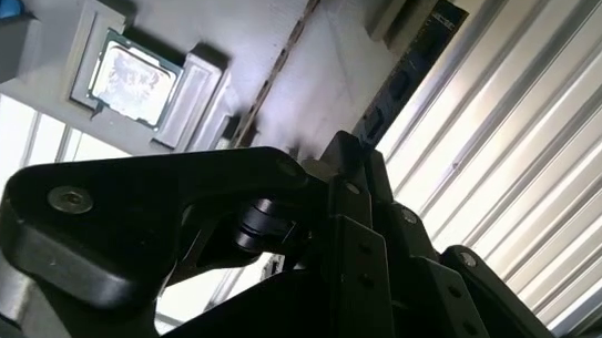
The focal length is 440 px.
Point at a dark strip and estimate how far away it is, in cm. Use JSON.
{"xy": [410, 71], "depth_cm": 14.1}
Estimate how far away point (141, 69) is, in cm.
20.3
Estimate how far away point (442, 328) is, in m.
0.078
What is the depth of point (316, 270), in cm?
9.0
